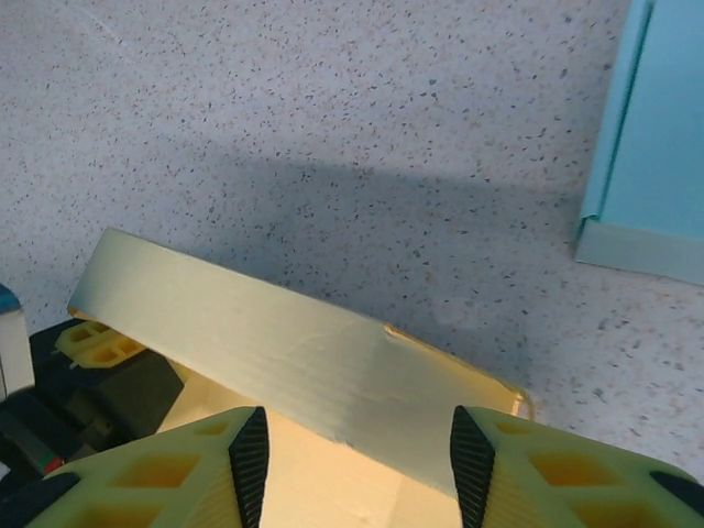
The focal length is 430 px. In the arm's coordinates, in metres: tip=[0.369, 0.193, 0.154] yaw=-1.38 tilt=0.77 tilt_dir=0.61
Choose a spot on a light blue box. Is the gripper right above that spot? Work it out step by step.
Light blue box: pixel (660, 132)
Going straight down, the gripper lands at: (413, 409)
Error right in the picture ≈ 0.092 m
Error up in the picture ≈ 0.103 m
Picture right, in the arm's axes = (cos(yaw), sin(yaw)) = (cos(-1.38), sin(-1.38)) = (0.190, -0.982)
Picture up, in the arm's axes = (-sin(yaw), cos(yaw)) = (0.982, 0.190)
Move = error right × picture right + error up × picture up = 0.092 × (0.190, -0.982) + 0.103 × (0.982, 0.190) = (0.119, -0.071) m
New position = tip + move = (0.369, 0.193) + (0.119, -0.071) = (0.488, 0.122) m
Length of the move = √(0.119² + (-0.071)²) = 0.139 m
Lined up (within 0.02 m)? 0.139 ≥ 0.02, so no
